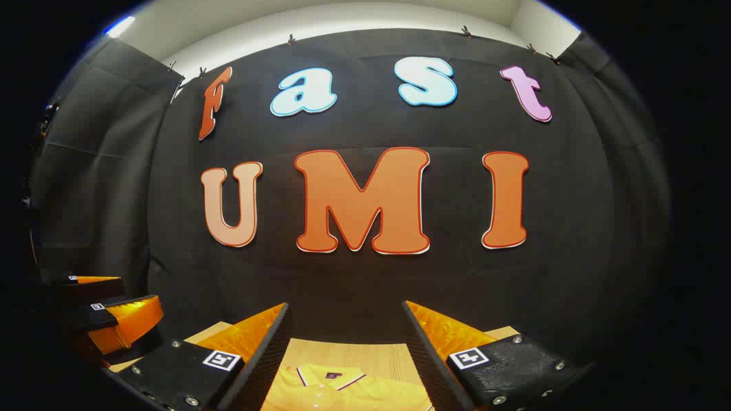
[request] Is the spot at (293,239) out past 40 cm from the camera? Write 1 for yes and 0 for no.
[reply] 1
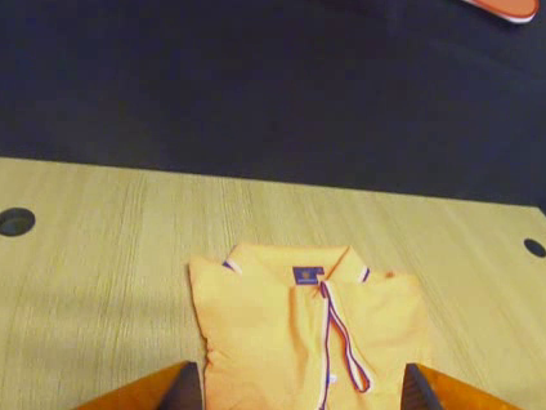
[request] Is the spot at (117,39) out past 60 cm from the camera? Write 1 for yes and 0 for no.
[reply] 0
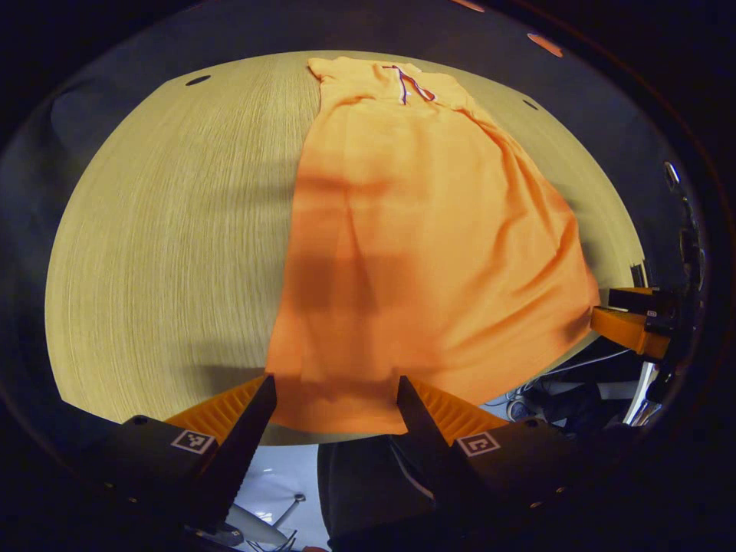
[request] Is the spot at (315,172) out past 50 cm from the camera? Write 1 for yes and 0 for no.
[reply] 0
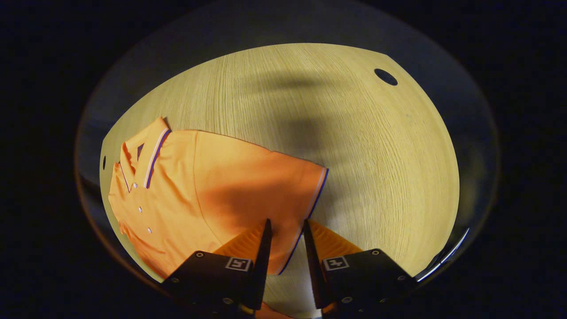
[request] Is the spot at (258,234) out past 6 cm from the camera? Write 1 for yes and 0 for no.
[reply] 1
